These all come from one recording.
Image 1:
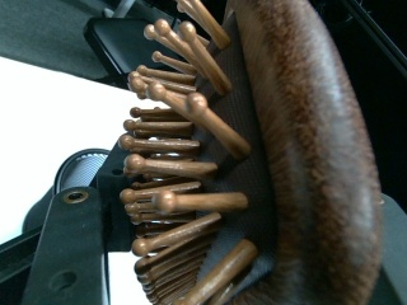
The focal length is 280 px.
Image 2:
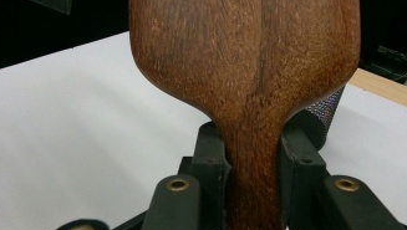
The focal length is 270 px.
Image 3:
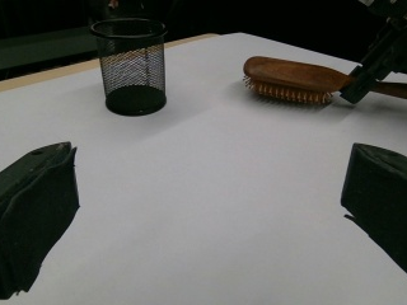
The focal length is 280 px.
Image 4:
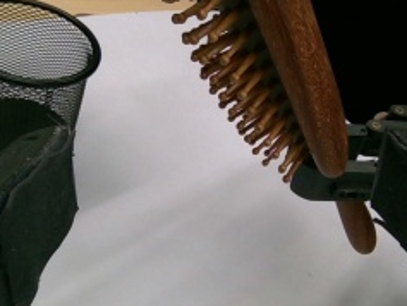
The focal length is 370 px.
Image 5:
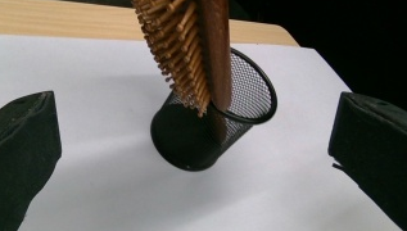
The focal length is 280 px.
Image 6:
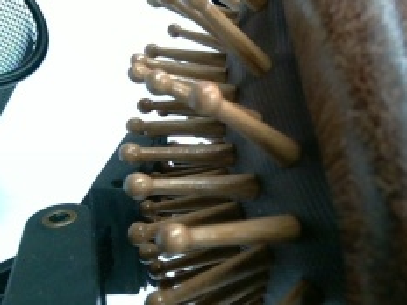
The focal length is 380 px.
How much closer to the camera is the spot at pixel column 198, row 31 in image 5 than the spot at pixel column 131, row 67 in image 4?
29.0 cm.
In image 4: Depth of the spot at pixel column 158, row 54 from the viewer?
45.8 cm.
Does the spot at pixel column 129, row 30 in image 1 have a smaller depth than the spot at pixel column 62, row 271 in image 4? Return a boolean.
False
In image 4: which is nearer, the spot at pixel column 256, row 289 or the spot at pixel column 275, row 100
The spot at pixel column 275, row 100.
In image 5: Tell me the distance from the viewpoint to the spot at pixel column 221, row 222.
27.2 cm.
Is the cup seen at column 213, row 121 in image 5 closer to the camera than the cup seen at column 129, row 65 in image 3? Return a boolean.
True
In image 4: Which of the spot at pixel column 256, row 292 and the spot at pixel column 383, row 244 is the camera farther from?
The spot at pixel column 383, row 244.
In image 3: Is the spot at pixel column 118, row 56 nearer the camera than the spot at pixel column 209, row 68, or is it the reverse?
The spot at pixel column 118, row 56.
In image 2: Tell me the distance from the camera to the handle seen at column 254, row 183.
7.1 cm.
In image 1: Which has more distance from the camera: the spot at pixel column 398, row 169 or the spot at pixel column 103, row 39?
The spot at pixel column 398, row 169.
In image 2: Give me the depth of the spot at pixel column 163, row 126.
31.7 cm.
